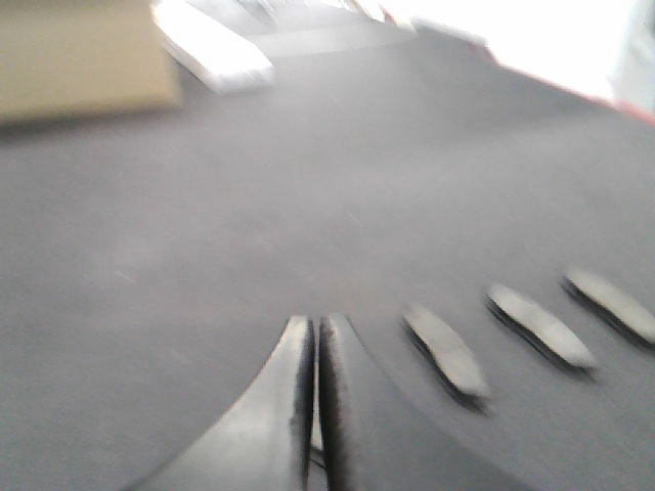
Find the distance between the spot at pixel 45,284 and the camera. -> Approximately 549 millimeters.
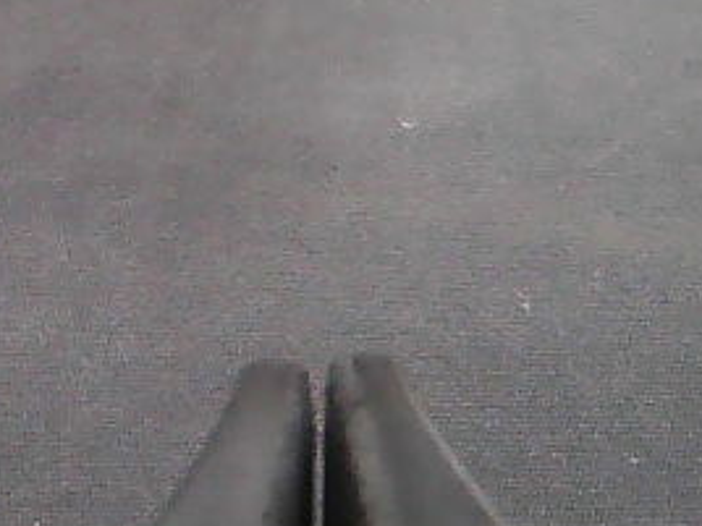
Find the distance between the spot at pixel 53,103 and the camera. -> Approximately 599 millimeters.
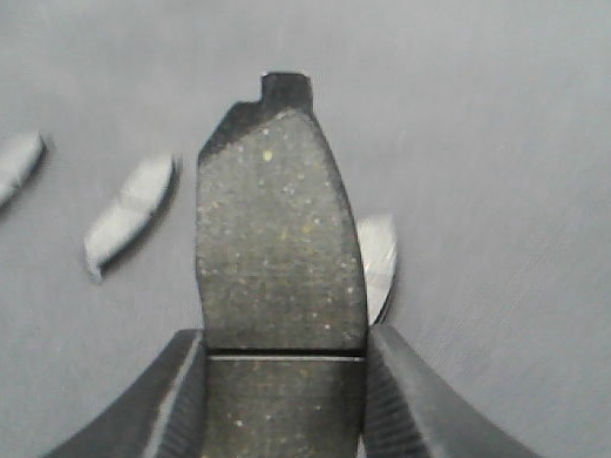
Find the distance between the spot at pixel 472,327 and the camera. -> Approximately 348 millimeters.
